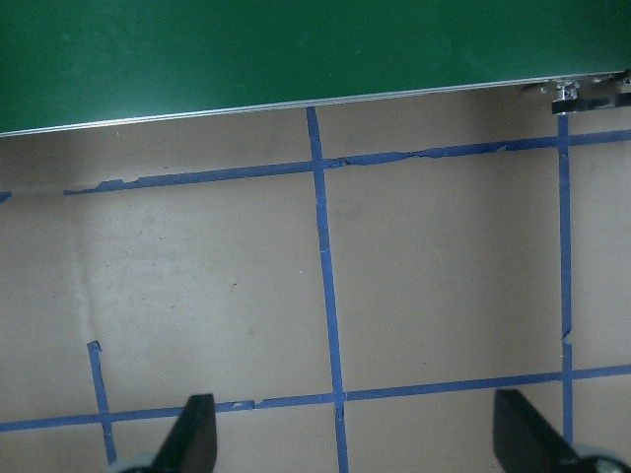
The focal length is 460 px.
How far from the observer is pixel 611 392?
47.7 centimetres

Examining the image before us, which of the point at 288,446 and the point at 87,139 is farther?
the point at 288,446

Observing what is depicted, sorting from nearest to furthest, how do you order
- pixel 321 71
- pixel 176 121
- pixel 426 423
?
pixel 321 71 < pixel 176 121 < pixel 426 423

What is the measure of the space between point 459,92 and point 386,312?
0.227 m

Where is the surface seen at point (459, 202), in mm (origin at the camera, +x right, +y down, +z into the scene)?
(138, -33, 448)

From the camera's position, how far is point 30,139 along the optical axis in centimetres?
43.8

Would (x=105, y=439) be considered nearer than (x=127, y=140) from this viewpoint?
No

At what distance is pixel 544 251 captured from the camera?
456mm

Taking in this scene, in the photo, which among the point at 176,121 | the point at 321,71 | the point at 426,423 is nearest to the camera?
the point at 321,71

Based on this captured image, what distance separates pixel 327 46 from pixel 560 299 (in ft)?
1.103

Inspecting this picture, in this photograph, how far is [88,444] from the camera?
483 millimetres

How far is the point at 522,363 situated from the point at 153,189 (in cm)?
41.3

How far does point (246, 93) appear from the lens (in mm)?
363

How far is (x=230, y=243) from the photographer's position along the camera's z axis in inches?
17.84

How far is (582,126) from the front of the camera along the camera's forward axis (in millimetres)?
439

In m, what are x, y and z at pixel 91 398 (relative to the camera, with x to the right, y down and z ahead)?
(-0.239, 0.170, 0.475)

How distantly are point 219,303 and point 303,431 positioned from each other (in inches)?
6.43

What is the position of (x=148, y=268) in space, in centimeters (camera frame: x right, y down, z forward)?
(-17.1, 3.3, 45.6)

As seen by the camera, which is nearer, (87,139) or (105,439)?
(87,139)

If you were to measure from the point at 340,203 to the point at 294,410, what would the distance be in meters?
0.222

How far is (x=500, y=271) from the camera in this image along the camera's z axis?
1.504 ft

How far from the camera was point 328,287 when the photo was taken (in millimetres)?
460

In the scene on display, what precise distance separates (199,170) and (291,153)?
0.091 meters
